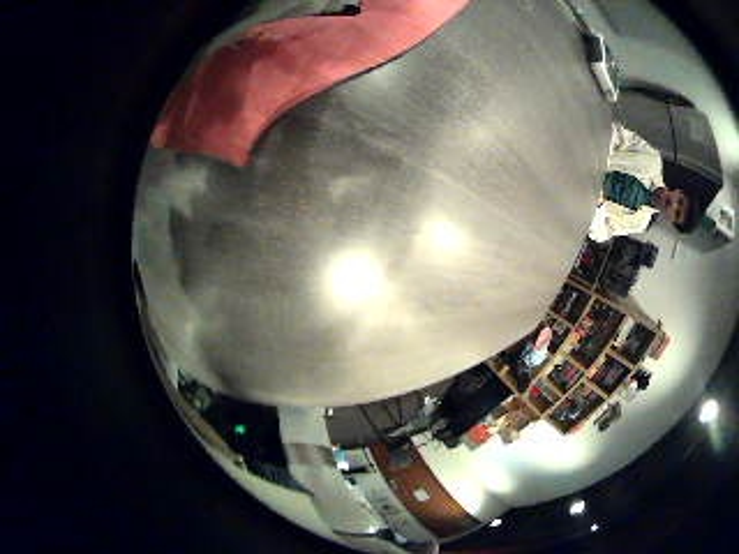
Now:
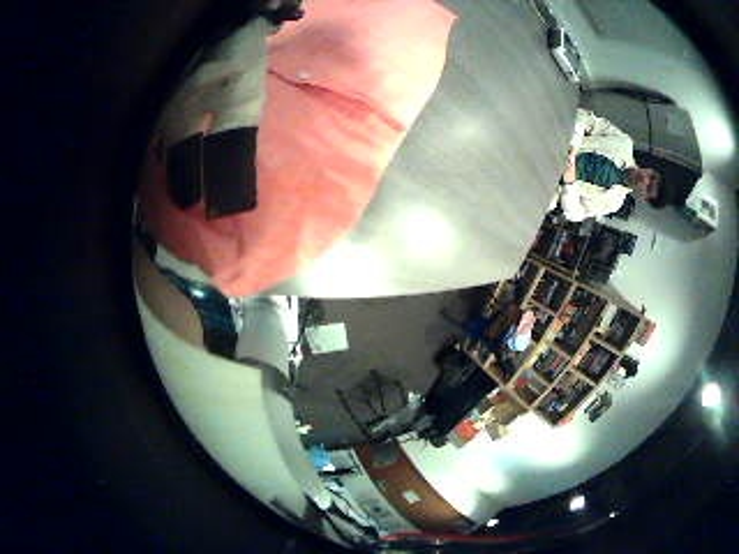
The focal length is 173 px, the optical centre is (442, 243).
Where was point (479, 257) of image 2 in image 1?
[501, 336]
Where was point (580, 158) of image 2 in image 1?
[608, 176]
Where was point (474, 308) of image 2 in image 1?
hidden
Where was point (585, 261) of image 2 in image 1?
[605, 274]
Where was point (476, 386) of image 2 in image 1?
[492, 392]
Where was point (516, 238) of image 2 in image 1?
[541, 302]
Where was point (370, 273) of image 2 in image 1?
[393, 384]
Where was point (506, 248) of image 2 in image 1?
[530, 314]
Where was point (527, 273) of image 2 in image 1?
hidden
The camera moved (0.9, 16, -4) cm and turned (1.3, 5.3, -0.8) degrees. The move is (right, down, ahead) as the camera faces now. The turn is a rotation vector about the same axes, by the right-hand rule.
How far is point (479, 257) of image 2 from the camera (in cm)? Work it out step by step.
Match in image 1: (501, 336)
Lens distortion: too large to triangulate
Depth by eye: about 34.7 cm
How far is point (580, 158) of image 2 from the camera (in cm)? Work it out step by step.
Match in image 1: (608, 176)
Lens distortion: too large to triangulate
Depth by eye: about 70.3 cm
